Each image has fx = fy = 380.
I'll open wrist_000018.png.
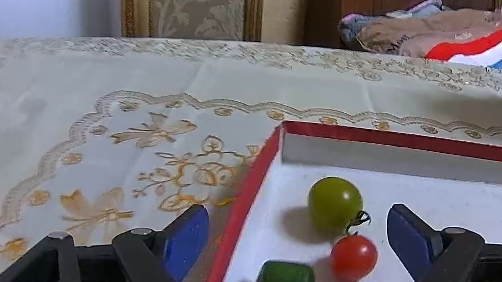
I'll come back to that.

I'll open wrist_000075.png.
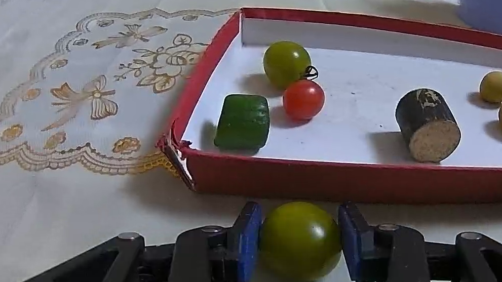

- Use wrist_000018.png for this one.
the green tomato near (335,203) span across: 34 millimeters
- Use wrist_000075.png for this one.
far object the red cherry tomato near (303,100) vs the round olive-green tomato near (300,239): the red cherry tomato
